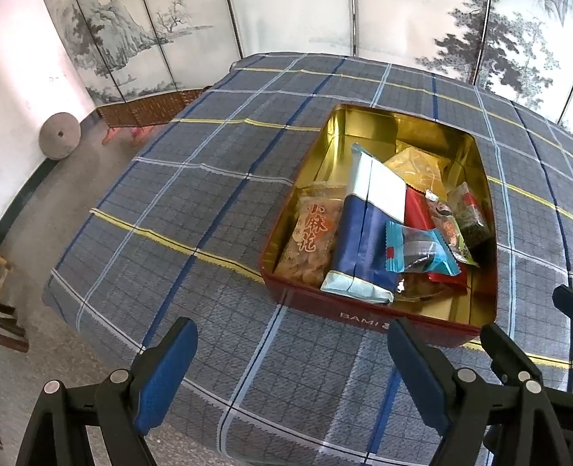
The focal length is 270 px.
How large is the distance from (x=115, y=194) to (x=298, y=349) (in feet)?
1.07

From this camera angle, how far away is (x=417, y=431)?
13.5 cm

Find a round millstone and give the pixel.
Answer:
[60,136]

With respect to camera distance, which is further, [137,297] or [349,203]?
[137,297]

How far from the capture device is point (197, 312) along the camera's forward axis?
8.42 inches

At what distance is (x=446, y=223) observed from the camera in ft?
0.61

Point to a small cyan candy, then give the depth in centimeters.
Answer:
(417, 247), 16.4 centimeters

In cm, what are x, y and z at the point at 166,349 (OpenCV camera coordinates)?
(-4.2, 4.0, 8.0)

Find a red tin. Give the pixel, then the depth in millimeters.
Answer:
(363, 315), 168 millimeters

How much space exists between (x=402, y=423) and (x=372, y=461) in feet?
0.12

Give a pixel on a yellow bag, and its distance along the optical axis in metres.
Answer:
(417,171), 0.242 metres

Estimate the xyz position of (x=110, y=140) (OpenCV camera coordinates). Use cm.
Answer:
(-149.5, -80.7, 181.3)

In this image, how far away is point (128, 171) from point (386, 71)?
52.8 cm

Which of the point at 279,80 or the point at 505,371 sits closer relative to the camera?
the point at 505,371

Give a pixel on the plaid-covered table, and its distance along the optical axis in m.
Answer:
(189, 213), 0.285 m

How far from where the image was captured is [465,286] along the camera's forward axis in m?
0.19

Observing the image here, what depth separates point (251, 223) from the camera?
10.29 inches

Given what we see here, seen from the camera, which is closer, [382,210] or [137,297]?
[382,210]

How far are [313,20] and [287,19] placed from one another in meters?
0.11

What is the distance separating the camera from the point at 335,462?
127mm

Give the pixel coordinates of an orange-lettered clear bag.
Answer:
(311,234)

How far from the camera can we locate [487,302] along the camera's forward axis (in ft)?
0.49

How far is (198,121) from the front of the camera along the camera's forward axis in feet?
1.34
